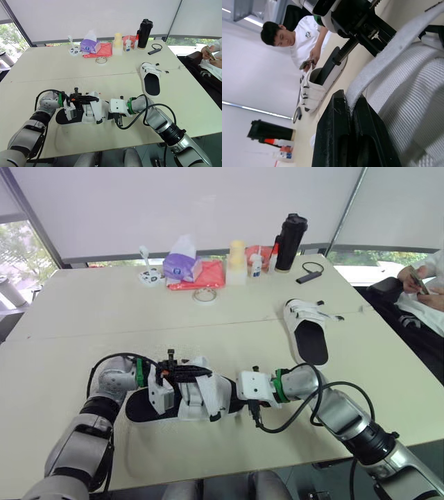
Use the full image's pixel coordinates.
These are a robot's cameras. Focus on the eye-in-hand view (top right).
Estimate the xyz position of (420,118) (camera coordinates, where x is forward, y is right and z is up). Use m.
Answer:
(0.068, 0.044, -0.018)

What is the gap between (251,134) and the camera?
52.3 cm

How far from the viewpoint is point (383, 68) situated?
72 millimetres

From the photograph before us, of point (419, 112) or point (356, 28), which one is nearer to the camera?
point (419, 112)

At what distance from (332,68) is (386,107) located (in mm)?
275

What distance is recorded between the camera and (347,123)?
0.061 m

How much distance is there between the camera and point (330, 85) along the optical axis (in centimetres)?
37.8

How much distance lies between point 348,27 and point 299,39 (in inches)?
42.18

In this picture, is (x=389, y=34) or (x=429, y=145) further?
(x=389, y=34)

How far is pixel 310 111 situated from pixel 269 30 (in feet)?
2.840

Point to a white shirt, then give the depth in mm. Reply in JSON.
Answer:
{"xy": [302, 38], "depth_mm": 1116}

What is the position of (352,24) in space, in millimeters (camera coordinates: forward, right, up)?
(145, 20, 63)

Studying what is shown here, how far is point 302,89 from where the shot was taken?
1.295 feet

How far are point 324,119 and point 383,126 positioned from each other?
0.028 meters

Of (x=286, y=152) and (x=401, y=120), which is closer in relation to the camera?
(x=401, y=120)

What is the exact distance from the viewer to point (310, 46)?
109.9 cm

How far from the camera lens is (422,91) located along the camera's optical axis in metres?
0.073

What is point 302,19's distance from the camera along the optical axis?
1142mm
